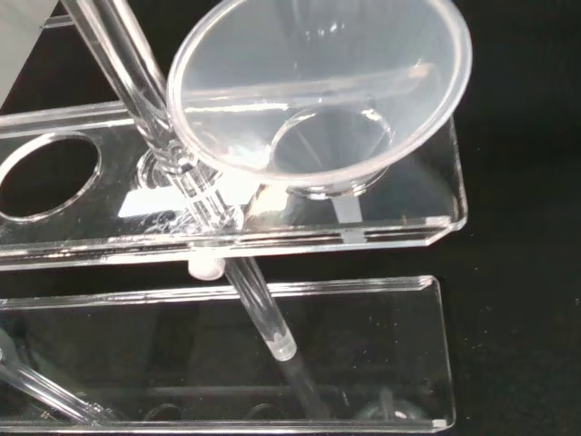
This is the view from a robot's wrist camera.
Operator: Are the camera and the funnel seen at column 318, row 92 less than 9.6 centimeters apart? Write 1 for yes and 0 for no.
Robot: 0
Operator: Which one's further back, the point at column 516, row 334 or the rack seen at column 398, row 228?
Robot: the point at column 516, row 334
Operator: Camera-to-point at column 172, row 56 range?
Robot: 57.1 centimeters
Operator: What's the camera depth reading for the point at column 554, row 345?
Robot: 32.7 centimeters
Operator: Which is closer to where the photo was taken from, the point at column 94, row 324 or the point at column 160, row 207?
Robot: the point at column 160, row 207
Operator: Depth comparison between the point at column 224, row 57 and the point at column 90, row 143: which is farther?
Robot: the point at column 90, row 143
Operator: Measure the rack seen at column 398, row 228 to the point at column 554, row 345, straight line.
Robot: 20.7 centimeters
